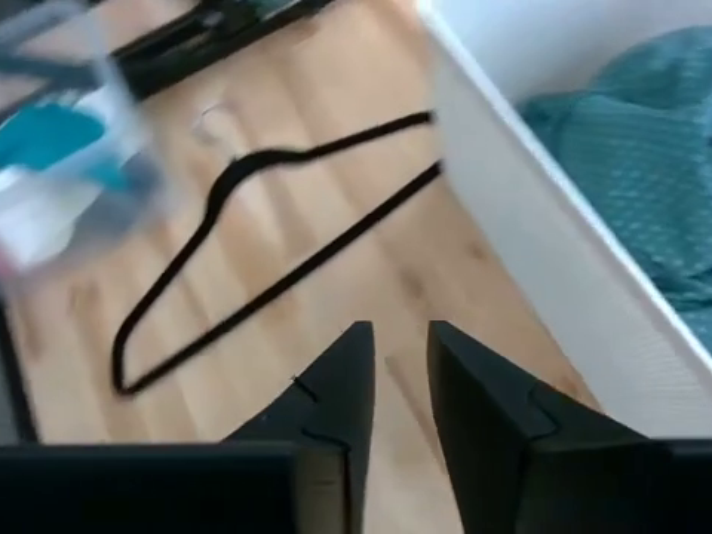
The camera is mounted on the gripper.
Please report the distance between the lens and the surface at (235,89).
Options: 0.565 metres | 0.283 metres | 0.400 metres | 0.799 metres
0.565 metres
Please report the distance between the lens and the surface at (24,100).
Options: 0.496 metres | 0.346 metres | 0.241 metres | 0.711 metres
0.496 metres
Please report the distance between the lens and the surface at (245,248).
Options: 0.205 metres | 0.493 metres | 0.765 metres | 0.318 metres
0.493 metres
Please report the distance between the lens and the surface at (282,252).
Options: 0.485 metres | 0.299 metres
0.485 metres
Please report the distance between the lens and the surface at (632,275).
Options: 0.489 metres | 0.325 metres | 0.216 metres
0.216 metres
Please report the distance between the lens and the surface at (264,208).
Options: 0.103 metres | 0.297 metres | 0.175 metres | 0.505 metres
0.505 metres
